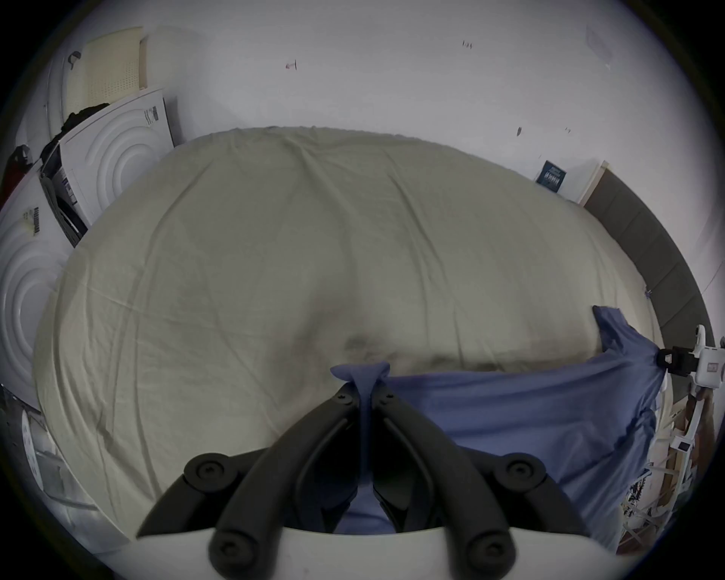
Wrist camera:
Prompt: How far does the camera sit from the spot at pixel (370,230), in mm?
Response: About 277 mm.

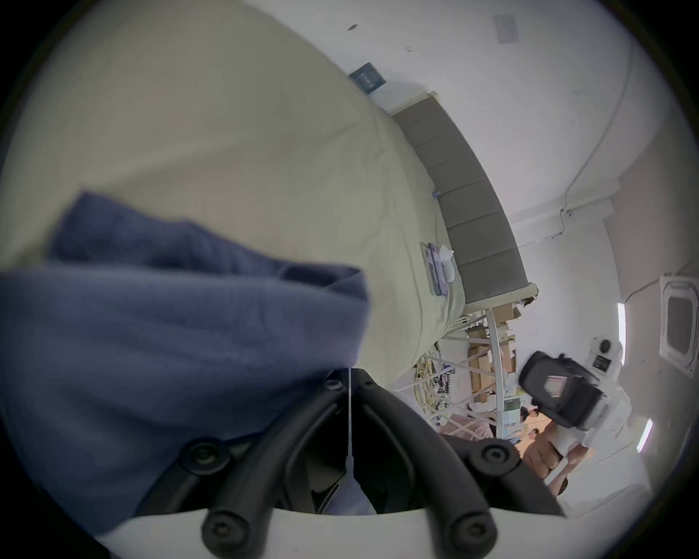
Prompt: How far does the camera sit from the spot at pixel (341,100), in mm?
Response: About 375 mm.

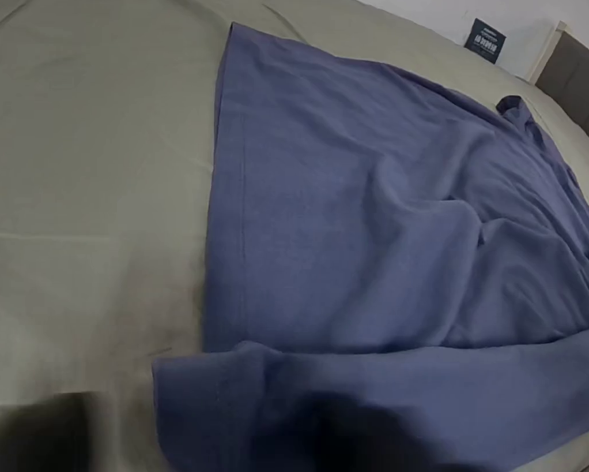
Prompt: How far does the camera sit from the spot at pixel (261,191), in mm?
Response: About 202 mm.

